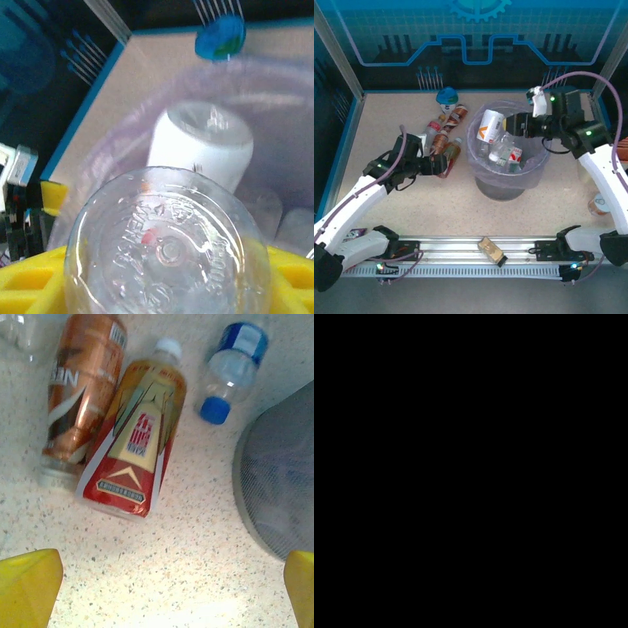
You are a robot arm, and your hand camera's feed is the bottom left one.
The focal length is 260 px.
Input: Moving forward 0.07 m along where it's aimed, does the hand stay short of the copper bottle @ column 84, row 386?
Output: yep
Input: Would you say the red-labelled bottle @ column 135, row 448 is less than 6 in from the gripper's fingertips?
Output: yep
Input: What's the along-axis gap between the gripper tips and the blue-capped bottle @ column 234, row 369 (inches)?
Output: Roughly 9.1 in ahead of the tips.
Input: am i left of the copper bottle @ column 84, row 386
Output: nope
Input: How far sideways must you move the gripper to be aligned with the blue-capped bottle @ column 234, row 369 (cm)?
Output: For the blue-capped bottle @ column 234, row 369: 6.6 cm to the right.
